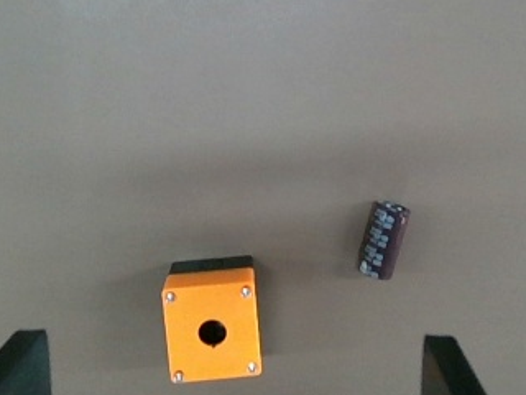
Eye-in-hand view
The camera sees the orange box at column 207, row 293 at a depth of 0.493 metres.
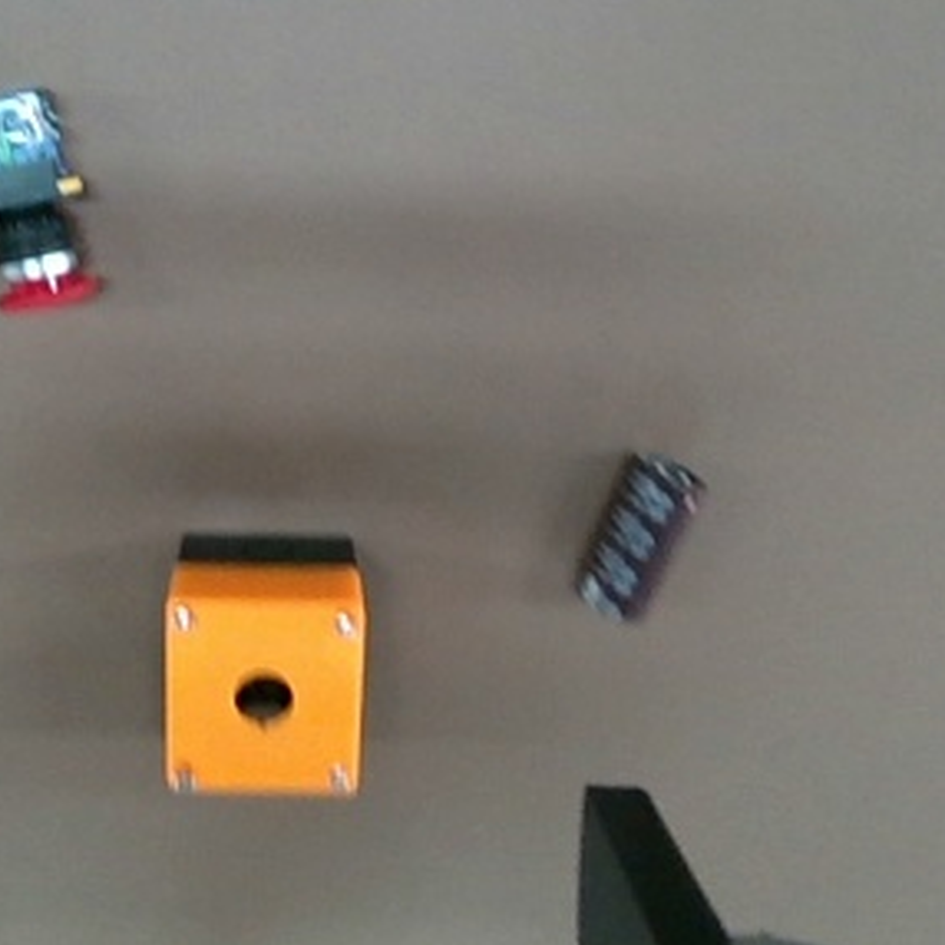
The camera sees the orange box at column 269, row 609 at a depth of 0.465 metres.
